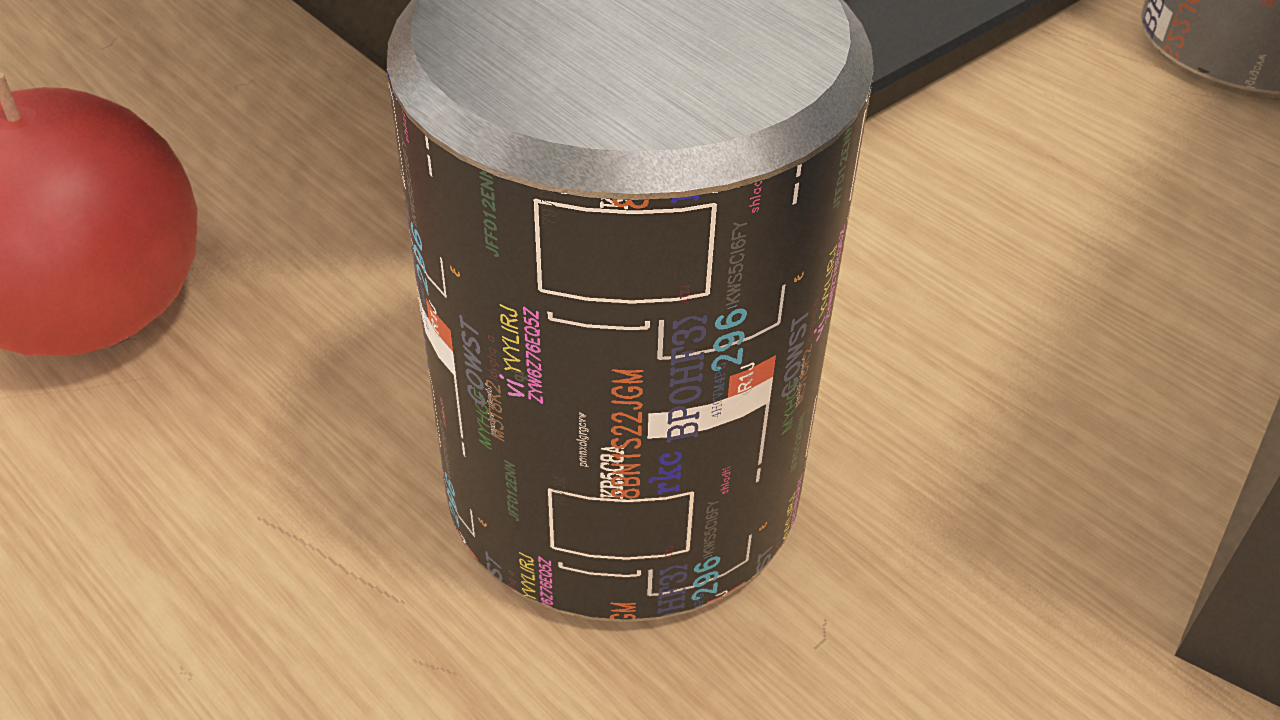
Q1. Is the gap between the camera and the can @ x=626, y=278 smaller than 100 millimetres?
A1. nope

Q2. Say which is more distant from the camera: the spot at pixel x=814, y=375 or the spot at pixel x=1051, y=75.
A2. spot at pixel x=1051, y=75

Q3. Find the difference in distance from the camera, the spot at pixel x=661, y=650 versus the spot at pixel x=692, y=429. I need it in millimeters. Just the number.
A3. 37

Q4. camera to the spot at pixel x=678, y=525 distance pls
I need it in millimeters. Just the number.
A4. 224

